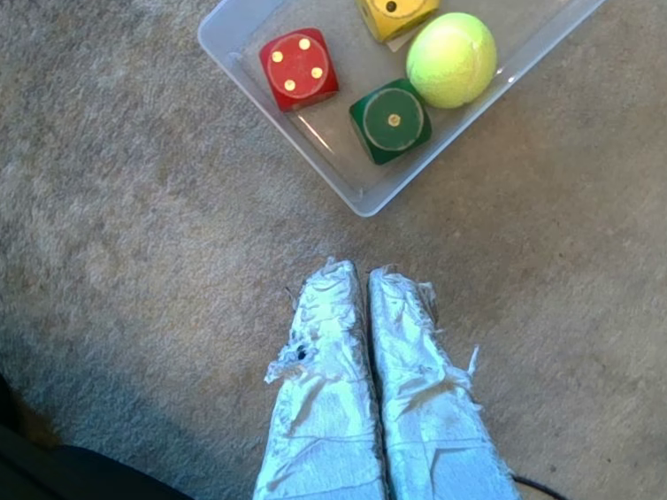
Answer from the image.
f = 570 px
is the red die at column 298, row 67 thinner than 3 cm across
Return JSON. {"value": false}
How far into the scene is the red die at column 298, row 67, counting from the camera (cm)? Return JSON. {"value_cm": 41.5}
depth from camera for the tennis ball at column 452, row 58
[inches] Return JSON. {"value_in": 15.8}
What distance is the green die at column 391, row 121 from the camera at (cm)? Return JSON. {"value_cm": 42.1}
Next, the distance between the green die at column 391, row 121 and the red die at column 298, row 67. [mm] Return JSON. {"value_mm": 78}
